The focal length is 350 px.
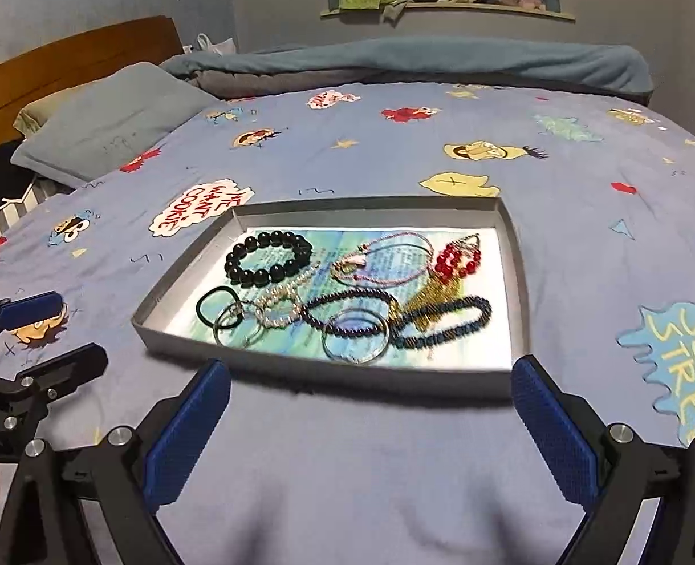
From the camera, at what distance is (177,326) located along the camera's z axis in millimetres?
288

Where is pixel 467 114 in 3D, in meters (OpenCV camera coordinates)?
(0.251, -0.353, 0.652)

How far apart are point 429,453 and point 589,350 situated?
130 millimetres

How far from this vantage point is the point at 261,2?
1794 mm

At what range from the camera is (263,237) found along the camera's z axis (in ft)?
1.20

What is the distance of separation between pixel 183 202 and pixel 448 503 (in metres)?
0.52

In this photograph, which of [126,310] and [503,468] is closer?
[503,468]

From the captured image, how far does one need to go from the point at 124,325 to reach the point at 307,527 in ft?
0.89

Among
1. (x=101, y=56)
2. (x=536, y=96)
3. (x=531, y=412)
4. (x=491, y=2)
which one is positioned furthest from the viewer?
(x=491, y=2)

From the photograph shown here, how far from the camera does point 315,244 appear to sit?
351mm

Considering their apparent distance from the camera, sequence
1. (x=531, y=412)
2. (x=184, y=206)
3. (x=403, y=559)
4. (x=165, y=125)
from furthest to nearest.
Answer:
(x=165, y=125) → (x=184, y=206) → (x=403, y=559) → (x=531, y=412)

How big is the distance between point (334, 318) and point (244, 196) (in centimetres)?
29.2

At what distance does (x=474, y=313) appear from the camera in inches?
9.65

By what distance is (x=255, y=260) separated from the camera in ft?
1.15

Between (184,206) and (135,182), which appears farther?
(135,182)

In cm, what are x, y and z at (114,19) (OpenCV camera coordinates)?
(-114.9, -122.3, 103.5)

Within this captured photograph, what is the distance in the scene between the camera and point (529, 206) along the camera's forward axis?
0.34m

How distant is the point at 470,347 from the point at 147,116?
112.8cm

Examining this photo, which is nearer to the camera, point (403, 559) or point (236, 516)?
point (403, 559)

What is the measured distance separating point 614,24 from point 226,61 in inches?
88.60

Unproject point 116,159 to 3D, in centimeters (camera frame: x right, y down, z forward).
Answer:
(-59.9, -30.3, 71.7)

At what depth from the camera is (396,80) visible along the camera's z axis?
1006 mm

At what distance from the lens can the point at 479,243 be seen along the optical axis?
306 millimetres
